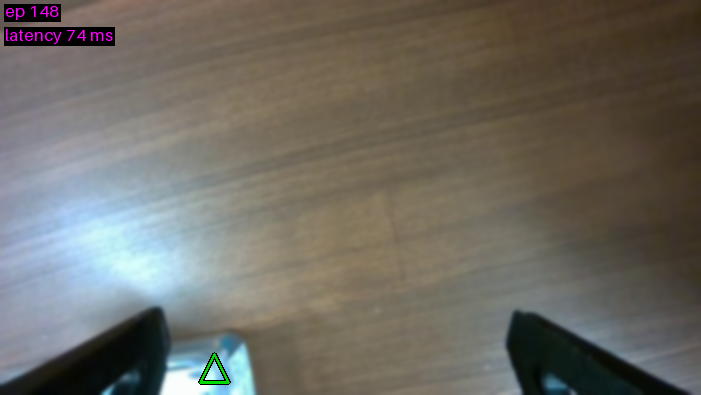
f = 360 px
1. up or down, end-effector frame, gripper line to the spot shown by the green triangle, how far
6.6 inches down
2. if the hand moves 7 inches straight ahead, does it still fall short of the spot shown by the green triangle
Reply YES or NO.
NO
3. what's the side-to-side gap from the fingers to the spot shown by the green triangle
4.2 inches left
